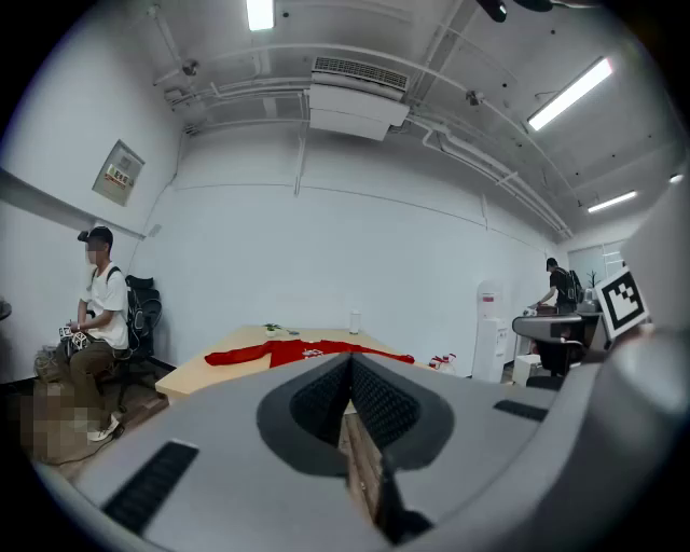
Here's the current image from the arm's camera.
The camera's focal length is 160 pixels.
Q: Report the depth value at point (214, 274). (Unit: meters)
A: About 1.297 m from the camera.
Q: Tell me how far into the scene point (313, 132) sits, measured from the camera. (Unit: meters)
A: Maybe 1.652 m.
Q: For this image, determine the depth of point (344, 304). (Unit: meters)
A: Roughly 1.482 m from the viewpoint.
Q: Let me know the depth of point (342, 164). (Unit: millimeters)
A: I'd estimate 1653 mm.
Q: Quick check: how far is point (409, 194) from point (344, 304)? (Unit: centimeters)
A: I get 147.1 cm.
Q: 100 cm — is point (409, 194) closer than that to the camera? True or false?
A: false
